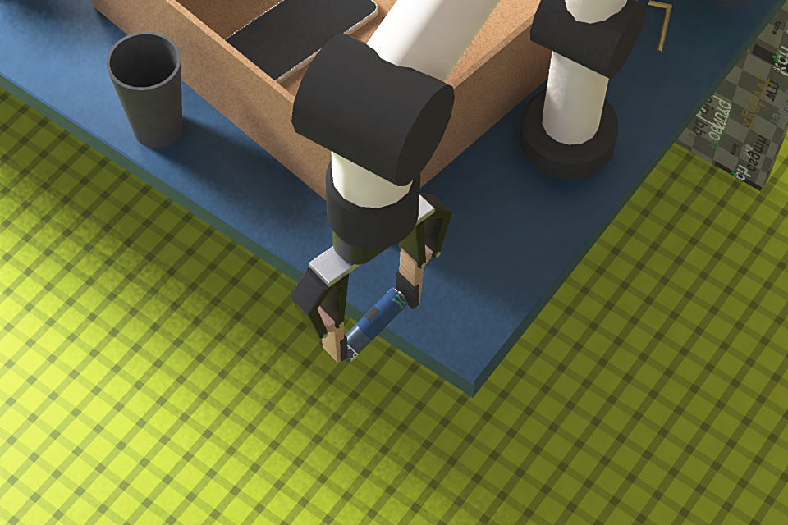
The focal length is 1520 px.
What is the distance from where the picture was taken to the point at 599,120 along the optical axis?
4.773 ft

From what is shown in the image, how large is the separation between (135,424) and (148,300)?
18.7 cm

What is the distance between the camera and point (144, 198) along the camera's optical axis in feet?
7.162

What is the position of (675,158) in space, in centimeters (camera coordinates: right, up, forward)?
(41.1, 15.2, 222.6)

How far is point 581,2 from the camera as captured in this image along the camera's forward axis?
1.298m

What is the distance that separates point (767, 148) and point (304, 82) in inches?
51.38

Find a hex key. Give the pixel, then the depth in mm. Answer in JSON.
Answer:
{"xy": [665, 21], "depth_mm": 1577}

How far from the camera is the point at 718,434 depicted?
6.563 feet

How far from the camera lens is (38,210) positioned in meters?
2.171

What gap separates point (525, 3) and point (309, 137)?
673 mm

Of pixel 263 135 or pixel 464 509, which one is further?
pixel 464 509

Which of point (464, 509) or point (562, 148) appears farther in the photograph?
point (464, 509)

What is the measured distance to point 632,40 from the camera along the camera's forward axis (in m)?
1.354

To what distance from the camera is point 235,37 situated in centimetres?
155.3

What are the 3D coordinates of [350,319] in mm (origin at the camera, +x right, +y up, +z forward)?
(-59, -78, 2084)

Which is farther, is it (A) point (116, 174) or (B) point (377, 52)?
(A) point (116, 174)

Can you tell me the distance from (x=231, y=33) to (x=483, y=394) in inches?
26.81

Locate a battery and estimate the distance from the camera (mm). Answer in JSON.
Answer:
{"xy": [374, 321], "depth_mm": 1188}

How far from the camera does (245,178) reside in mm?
1478
